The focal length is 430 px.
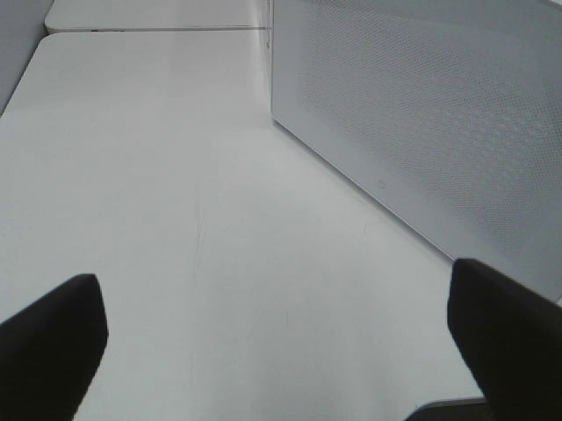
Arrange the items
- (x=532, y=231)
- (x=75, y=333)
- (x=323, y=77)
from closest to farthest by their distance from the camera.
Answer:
(x=75, y=333) → (x=532, y=231) → (x=323, y=77)

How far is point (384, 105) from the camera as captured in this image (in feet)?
1.236

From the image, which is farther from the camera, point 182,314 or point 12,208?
point 12,208

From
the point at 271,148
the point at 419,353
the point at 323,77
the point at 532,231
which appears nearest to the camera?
the point at 532,231

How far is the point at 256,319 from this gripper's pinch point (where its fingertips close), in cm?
27.1

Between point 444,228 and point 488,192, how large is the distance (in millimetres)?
73

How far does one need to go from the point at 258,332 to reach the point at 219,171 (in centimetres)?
19.6

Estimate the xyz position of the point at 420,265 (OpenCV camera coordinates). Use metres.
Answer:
(0.135, 0.071, 0.416)

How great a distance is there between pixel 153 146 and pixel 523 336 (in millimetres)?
481

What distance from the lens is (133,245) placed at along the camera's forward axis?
1.405ft

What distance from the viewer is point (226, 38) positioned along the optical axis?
0.680 m

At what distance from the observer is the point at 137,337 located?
1.206 feet

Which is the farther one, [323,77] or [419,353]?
[323,77]

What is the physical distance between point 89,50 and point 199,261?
0.422m

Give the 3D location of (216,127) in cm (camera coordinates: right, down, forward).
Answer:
(-7.9, -8.0, 54.3)

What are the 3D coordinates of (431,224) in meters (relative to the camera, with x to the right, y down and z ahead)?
(0.143, 0.031, 0.410)

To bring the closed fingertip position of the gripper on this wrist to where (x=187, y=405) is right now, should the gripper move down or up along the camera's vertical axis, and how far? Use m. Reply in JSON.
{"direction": "down", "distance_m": 0.132}

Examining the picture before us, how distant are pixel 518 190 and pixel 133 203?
358 mm

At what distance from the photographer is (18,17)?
0.615 meters

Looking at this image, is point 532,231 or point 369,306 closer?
point 532,231

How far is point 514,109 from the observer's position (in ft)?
0.937

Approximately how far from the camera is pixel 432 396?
0.340 meters

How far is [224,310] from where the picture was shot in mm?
385

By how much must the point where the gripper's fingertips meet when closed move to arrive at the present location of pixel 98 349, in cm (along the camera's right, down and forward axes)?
(-4.8, 1.0, -0.4)

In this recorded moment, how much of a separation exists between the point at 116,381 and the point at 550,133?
358mm

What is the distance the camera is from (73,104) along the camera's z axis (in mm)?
570

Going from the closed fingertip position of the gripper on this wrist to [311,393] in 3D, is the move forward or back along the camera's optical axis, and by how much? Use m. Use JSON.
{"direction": "forward", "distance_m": 0.219}
